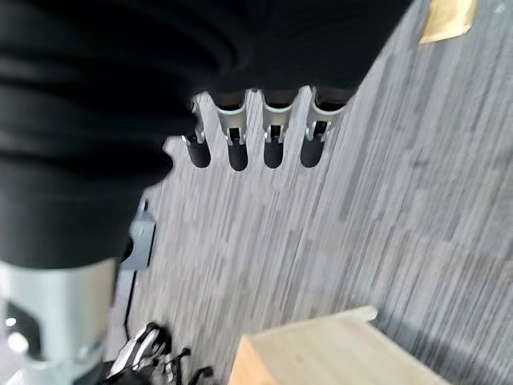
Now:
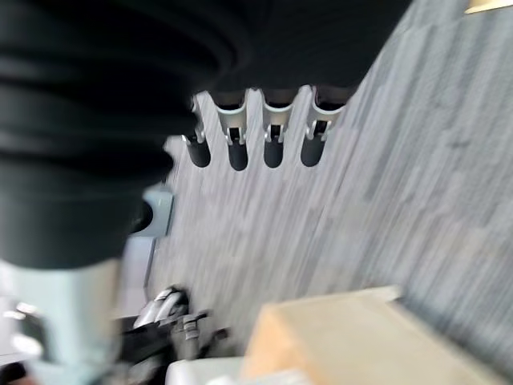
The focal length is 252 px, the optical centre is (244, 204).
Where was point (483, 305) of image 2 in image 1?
[459, 318]
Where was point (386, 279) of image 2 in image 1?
[366, 298]
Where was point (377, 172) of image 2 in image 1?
[349, 193]
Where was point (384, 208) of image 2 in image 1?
[358, 227]
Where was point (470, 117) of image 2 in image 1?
[427, 138]
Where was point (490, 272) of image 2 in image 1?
[461, 284]
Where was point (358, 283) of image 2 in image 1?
[339, 305]
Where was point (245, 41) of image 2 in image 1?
on the gripper
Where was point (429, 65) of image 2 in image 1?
[387, 94]
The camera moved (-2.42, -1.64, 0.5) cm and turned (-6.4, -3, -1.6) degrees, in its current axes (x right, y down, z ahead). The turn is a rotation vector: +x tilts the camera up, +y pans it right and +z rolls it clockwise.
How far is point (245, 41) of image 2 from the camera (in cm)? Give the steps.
In image 1: it moves with the camera, so can't triangulate
Depth by eye ≈ 6.5 cm
